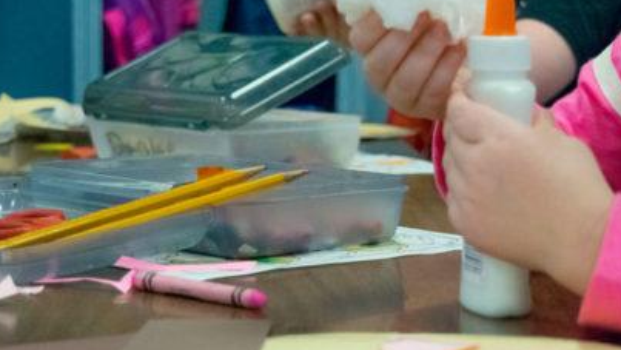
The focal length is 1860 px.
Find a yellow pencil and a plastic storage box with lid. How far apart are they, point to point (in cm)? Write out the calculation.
Yellow pencil: at (127, 208), depth ≈ 87.2 cm
Plastic storage box with lid: at (255, 215), depth ≈ 89.9 cm
Offset in the image plane ≈ 5.8 cm
Depth offset = 89.9 - 87.2 = 2.7 cm
Total distance = √(offset in the image plane² + depth offset²) = √(5.8² + 2.7²) = 6.4 cm
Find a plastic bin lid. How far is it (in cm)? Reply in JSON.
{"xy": [213, 80], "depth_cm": 124.5}
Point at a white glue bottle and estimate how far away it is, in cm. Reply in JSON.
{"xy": [520, 105], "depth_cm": 78.4}
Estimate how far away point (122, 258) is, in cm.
88.7
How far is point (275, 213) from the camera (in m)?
0.904
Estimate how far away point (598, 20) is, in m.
1.424
